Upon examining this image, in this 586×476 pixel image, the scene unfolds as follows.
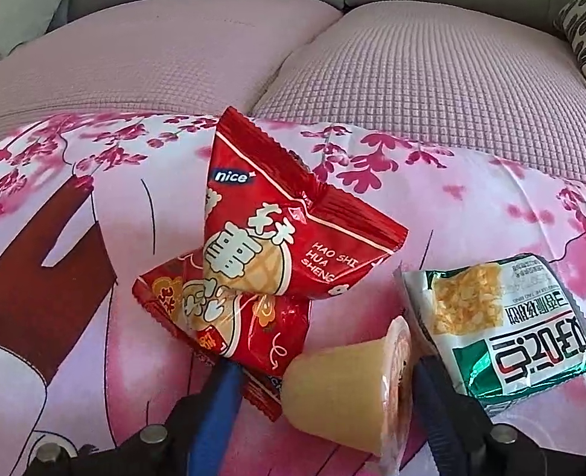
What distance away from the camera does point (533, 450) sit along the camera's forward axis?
2.32 inches

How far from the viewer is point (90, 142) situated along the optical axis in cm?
22.8

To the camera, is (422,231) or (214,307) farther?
(422,231)

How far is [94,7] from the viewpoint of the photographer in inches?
29.15

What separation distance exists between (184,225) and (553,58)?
47.1cm

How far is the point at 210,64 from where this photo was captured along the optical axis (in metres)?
0.37

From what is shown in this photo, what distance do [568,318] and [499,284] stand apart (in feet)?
0.10

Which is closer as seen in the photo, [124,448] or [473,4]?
[124,448]

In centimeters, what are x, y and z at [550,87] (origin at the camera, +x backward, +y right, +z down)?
(-28.2, 25.1, -15.8)

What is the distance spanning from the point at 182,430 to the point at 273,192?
68 millimetres

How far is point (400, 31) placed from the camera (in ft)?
1.34

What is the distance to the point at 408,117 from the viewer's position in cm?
25.9

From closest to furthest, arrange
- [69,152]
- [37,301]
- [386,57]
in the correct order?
[37,301], [69,152], [386,57]

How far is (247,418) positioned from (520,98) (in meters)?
0.33

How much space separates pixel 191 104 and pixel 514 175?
271mm

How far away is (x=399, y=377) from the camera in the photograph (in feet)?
0.33

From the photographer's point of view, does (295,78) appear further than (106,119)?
Yes

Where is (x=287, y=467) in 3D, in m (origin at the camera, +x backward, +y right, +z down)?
(-0.101, -0.003, 0.072)

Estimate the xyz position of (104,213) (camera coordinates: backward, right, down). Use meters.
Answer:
(-0.173, -0.098, -0.014)

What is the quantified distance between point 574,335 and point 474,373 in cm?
4.6

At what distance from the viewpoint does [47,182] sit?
19.6 centimetres

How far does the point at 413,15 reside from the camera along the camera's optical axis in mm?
480

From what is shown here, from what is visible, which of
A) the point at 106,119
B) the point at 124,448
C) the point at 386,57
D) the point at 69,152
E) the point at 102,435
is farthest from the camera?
the point at 386,57
